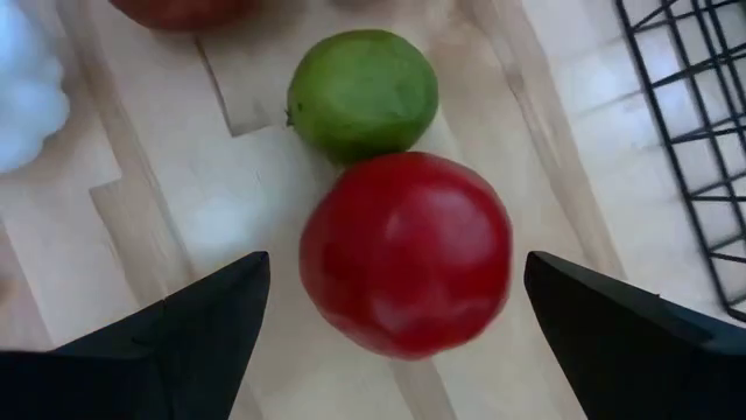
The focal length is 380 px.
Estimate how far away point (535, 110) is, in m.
0.175
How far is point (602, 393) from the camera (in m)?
0.079
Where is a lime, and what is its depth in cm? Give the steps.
Location: (363, 95)
Edge pixels: (321, 151), (405, 39)
Apparent span = √((405 − 321)² + (151 − 39)²) = 140 px
True span ≈ 4.7 cm
Distance = focal length × true span / apparent span = 380 × 4.7 / 140 = 12.8 cm
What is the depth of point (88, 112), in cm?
14.5
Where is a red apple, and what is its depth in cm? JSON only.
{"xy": [406, 252], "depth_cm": 9.9}
